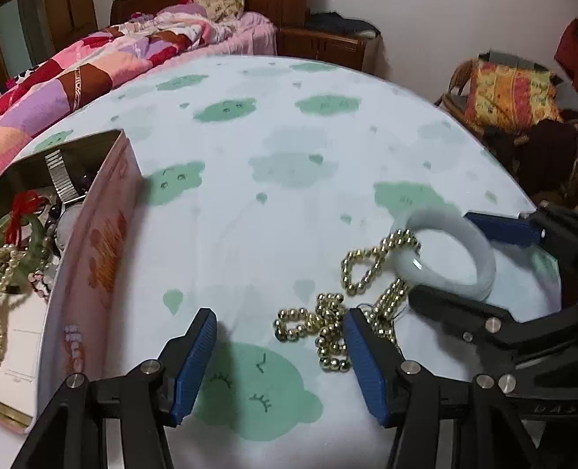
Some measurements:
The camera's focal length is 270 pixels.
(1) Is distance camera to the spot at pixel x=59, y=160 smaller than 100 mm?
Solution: Nope
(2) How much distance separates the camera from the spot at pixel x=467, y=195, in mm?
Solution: Depth: 180 mm.
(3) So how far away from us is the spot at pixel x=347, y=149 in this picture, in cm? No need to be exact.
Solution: 21 cm.
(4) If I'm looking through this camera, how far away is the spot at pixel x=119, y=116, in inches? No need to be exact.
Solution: That's 10 in.
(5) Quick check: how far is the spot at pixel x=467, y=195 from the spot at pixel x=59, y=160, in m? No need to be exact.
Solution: Around 0.33 m.
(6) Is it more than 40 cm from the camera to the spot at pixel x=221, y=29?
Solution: Yep
